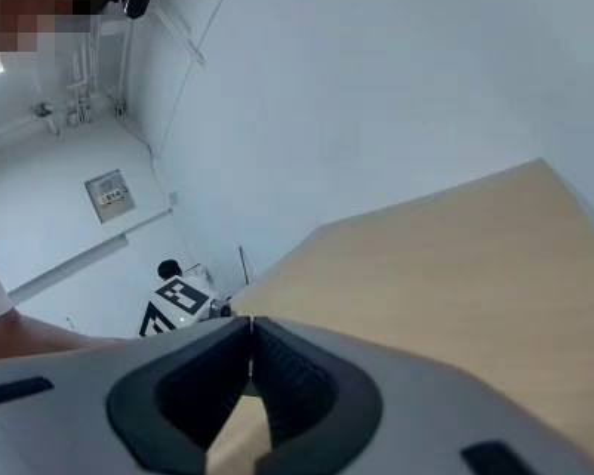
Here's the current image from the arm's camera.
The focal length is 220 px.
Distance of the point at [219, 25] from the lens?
85.0 centimeters.
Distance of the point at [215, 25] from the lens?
86.3 centimeters.
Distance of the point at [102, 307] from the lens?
186.5 centimeters.
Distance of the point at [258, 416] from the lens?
30.7 centimeters.
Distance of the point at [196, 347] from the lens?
7.4 centimeters.
